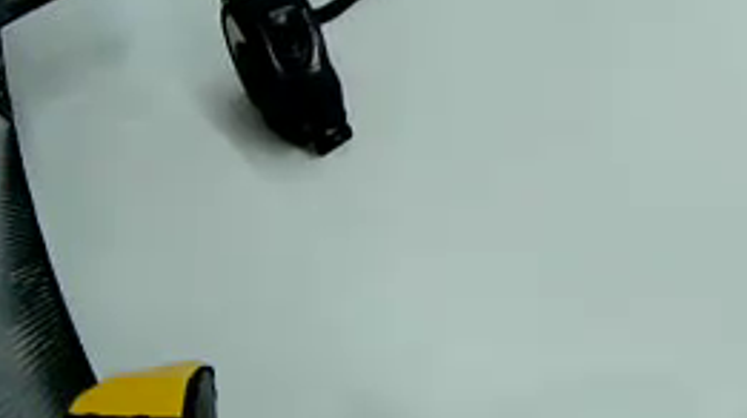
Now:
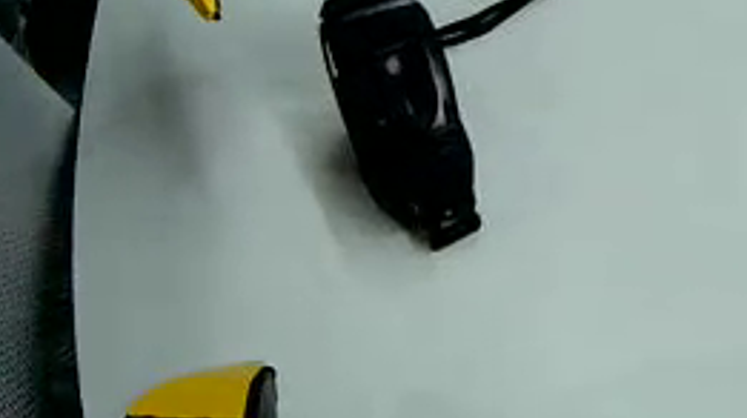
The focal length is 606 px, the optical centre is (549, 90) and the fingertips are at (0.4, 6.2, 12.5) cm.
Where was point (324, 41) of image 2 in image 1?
[226, 17]
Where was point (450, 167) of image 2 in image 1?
[326, 95]
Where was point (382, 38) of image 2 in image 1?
[271, 6]
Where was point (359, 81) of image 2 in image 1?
[258, 34]
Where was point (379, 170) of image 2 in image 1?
[272, 106]
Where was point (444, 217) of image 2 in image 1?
[326, 132]
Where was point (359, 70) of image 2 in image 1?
[257, 26]
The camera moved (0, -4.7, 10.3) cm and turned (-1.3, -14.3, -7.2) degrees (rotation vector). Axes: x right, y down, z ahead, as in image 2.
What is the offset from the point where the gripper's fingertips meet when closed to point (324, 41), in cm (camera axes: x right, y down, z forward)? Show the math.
In image 1: (226, 17)
Lens distortion: too large to triangulate
Depth by eye ~ 24.8 cm
Right of the camera ~ -9.7 cm
Down from the camera ~ -2.1 cm
From the fingertips = (right, down, depth) - fingertips = (-9.7, -2.1, 24.8) - (0.4, 6.2, 12.5) = (-10.1, -8.3, 12.3) cm
Would the fingertips close on that exact spot? no
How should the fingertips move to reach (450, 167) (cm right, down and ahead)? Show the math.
In image 1: (326, 95)
Lens distortion: small
Corrected for the turn = (326, 95) rotated by (1.3, 14.3, 7.2) degrees = (488, 64)
Disparity in y = 64 - 167 = -103 px
Pixels from centre = 64 - 90 = -26 px
Depth = (focal length * move down - pixels from centre * move ahead) / disparity = (606 * (-4.7) - (-26) * 10.3) / (-103) = (-2848.2 - (-267.8)) / (-103) = -2580.4 / (-103) = 25.1 cm
Right of the camera = (x - centre x) * depth / focal length = (450 - 549) * 25.1 / 606 = -4.1 cm
Down from the camera = (y - centre y) * depth / focal length = (167 - 90) * 25.1 / 606 = 3.2 cm
From the fingertips = (right, down, depth) - fingertips = (-4.1, 3.2, 25.1) - (0.4, 6.2, 12.5) = (-4.5, -3.0, 12.6) cm
Would the fingertips close on that exact spot? no
